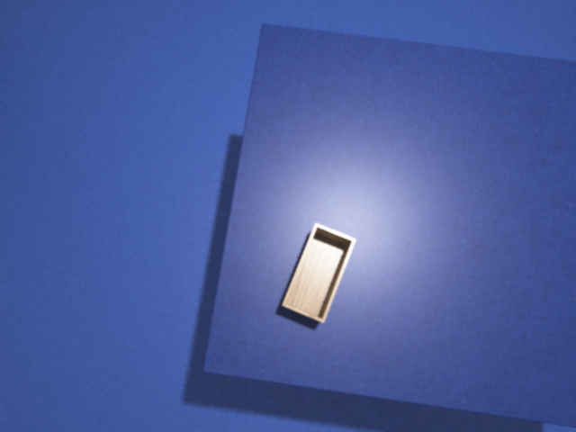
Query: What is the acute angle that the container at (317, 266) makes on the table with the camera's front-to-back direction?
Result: ~23 deg
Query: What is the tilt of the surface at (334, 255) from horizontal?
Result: ~0 deg
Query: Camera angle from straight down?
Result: ~11 deg
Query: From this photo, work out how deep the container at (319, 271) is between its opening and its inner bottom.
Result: ~5.8 centimeters
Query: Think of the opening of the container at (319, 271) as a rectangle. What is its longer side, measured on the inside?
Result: ~14.1 centimeters
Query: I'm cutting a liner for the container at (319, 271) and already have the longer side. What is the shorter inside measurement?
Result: ~6.5 centimeters
